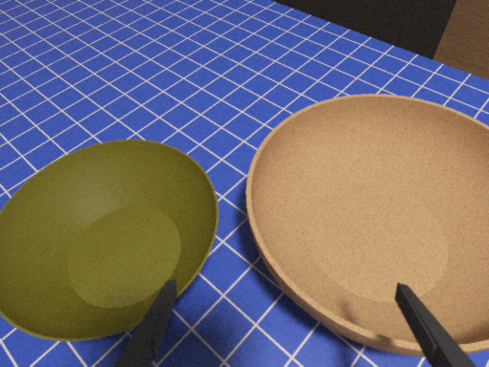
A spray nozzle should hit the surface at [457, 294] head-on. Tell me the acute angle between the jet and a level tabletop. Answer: 60 deg
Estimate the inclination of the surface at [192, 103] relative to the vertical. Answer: 90 deg
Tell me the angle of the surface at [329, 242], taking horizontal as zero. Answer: 0 deg
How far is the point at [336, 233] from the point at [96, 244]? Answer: 16 cm
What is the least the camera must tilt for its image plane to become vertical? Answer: 52 deg
